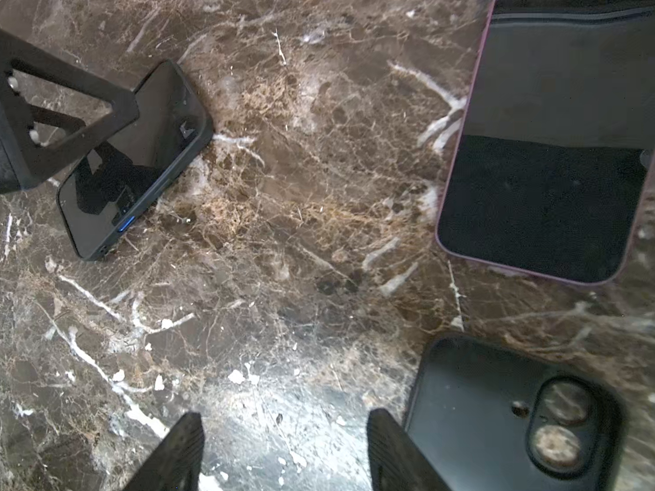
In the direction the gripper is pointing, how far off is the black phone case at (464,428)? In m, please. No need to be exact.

around 0.03 m

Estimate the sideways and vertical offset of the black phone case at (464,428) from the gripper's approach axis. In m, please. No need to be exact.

right 0.09 m, down 0.04 m

